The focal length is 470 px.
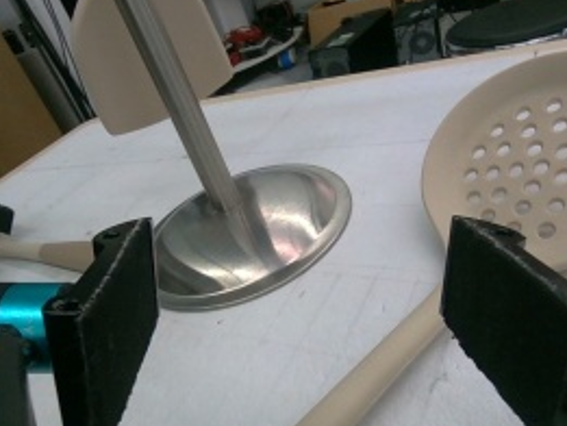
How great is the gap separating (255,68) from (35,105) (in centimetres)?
147.4

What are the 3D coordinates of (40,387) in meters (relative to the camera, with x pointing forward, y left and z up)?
(0.235, 0.128, -0.092)

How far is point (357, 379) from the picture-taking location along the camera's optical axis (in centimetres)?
16.1

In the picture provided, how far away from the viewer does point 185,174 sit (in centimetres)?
40.8

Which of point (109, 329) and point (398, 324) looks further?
point (398, 324)

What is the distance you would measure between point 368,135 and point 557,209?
170mm

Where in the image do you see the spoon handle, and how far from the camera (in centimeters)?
(357, 401), 15.6 centimeters

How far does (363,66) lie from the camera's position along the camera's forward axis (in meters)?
1.730

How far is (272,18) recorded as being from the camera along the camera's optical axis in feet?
10.767

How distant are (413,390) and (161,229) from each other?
21.0cm

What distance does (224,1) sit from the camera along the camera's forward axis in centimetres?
300.0

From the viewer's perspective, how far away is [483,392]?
0.532 feet

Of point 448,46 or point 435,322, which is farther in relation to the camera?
point 448,46

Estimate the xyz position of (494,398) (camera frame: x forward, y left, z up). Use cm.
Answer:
(15.9, -7.0, -6.2)

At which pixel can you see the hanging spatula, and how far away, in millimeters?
(107,59), 276 millimeters

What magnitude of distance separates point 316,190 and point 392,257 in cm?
8.0

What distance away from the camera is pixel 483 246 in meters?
0.090

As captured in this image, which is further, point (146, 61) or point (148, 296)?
point (146, 61)

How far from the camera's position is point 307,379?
18.9 cm
